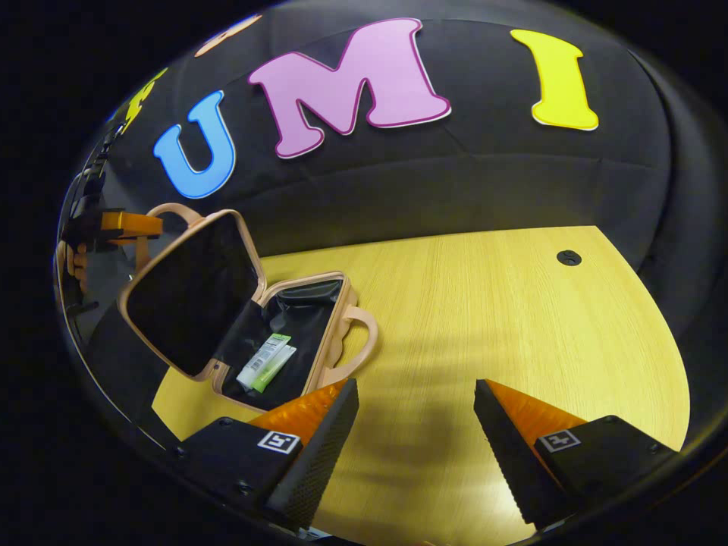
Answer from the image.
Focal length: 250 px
**From where this photo was taken, how far away is the point at (534, 412)?
Options: 3.9 cm | 7.6 cm | 1.0 cm | 2.0 cm**
7.6 cm

**Of the point at (491, 227) and the point at (491, 183), is the latter farther from the camera?
Options: No | Yes**
No

**How far off is the point at (445, 447) from whoever took this picture?
Options: 21.8 cm | 13.2 cm**
21.8 cm

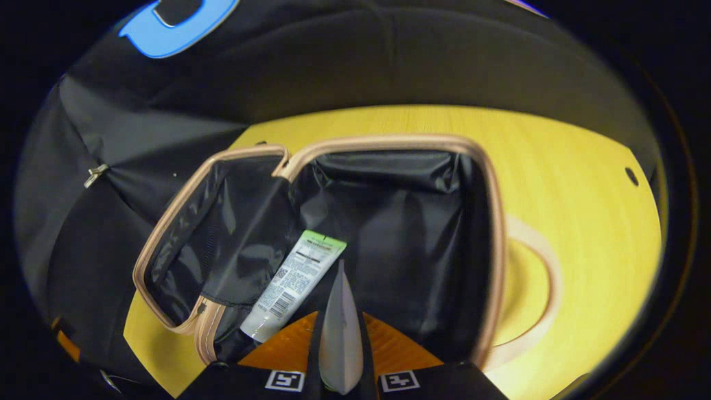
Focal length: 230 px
**From where this photo was taken, how far away is the point at (418, 360)?
Options: 30.9 cm | 6.8 cm | 14.5 cm**
6.8 cm

**Of the point at (371, 280) and the point at (241, 173), is the latter farther from the camera?
Options: No | Yes**
Yes

**How far off is the point at (284, 90) from whoever took this picture?
Options: 21.1 cm | 140.5 cm | 39.7 cm | 74.6 cm**
39.7 cm

